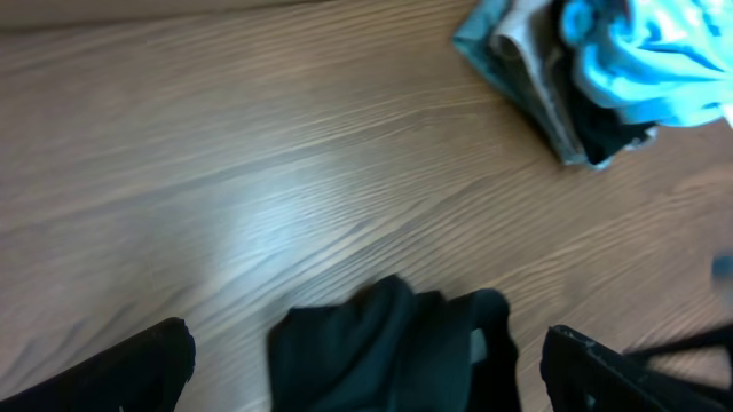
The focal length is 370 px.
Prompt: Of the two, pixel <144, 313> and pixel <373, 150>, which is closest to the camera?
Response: pixel <144, 313>

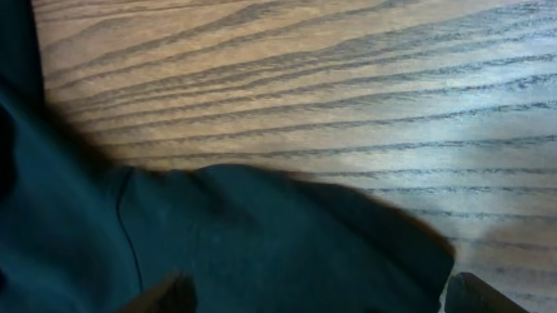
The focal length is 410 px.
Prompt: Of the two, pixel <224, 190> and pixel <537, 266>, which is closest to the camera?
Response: pixel <537, 266>

